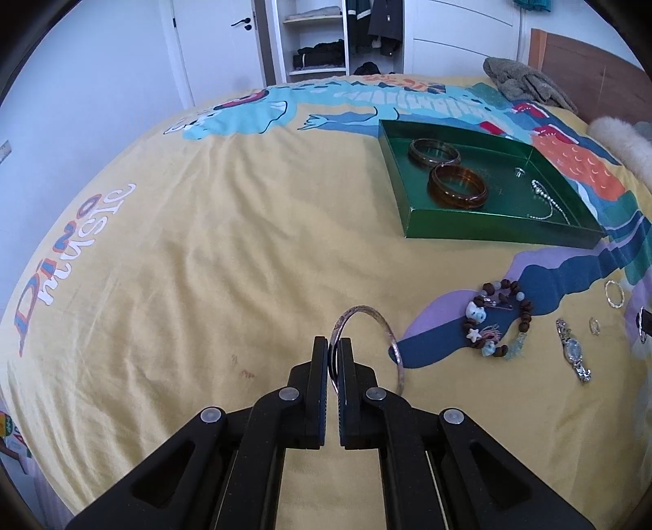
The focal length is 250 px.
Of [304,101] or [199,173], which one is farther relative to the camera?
[304,101]

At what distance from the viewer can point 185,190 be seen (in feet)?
0.984

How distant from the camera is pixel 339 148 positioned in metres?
0.325

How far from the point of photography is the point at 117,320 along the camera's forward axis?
17.7 centimetres

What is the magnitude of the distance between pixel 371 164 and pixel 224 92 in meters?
2.083

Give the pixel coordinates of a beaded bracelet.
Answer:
(499, 318)

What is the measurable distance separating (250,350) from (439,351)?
0.135m

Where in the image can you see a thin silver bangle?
(387, 330)

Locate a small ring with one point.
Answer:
(593, 325)

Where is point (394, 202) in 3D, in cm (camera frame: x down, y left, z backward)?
(-7.8, -6.6, -24.7)

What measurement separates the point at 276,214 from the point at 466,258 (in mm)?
192

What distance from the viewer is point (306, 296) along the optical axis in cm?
19.6

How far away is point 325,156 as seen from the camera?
0.312 metres

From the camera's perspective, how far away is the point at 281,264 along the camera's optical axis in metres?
0.215

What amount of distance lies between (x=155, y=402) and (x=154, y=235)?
20.3cm

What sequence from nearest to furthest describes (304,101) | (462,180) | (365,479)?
(365,479)
(462,180)
(304,101)

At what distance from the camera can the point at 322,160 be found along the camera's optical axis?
308 mm

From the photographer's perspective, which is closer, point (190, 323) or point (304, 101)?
point (190, 323)

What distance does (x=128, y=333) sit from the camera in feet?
0.556

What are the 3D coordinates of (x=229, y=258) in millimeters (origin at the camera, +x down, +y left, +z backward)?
(-18, 94, -217)
